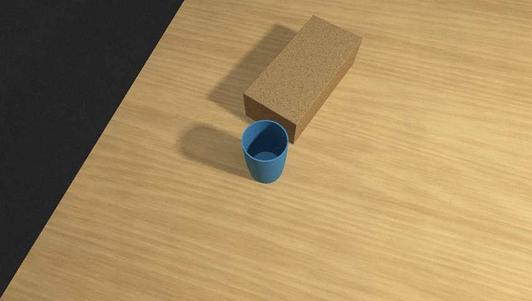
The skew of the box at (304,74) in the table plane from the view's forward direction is 37 deg.
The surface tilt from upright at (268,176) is 3 deg.
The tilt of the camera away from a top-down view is 25 deg.
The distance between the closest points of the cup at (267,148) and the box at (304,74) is 1.0 inches.
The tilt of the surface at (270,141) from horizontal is 88 deg.
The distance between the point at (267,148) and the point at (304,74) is 4.5 inches.
